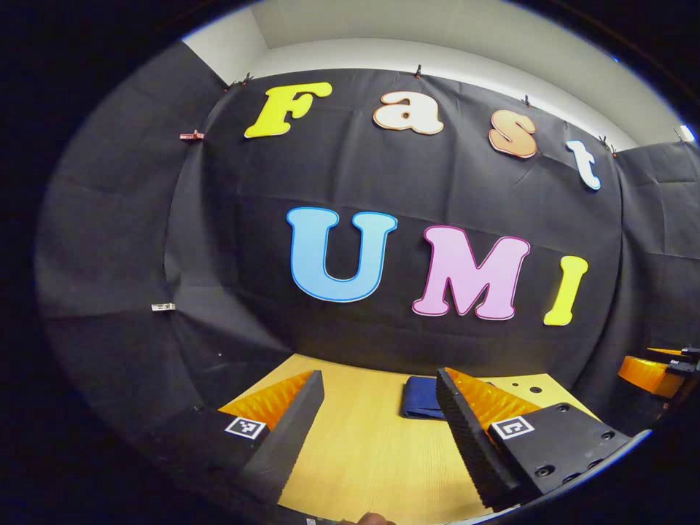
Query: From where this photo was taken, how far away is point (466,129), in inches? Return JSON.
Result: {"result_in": 23.5}
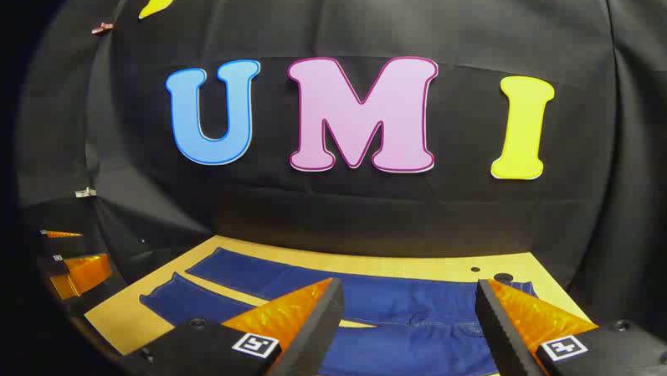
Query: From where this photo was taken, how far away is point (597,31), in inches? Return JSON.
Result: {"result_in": 14.4}
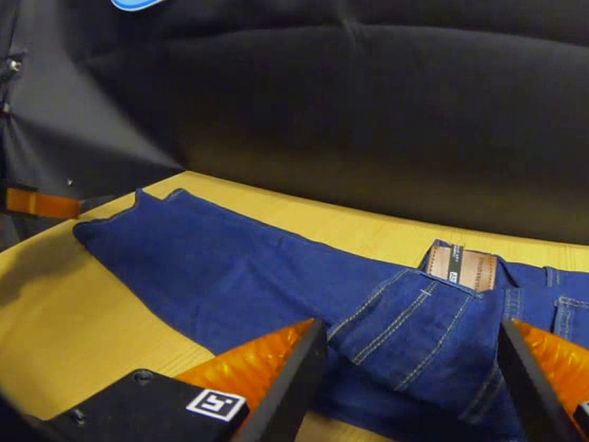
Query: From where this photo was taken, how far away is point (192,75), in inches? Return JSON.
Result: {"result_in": 16.5}
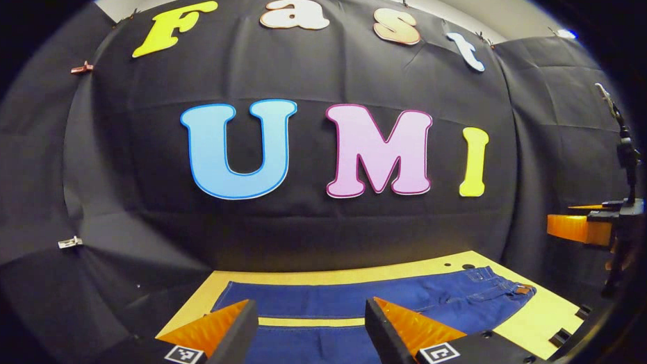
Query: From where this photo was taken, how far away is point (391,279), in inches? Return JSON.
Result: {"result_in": 25.5}
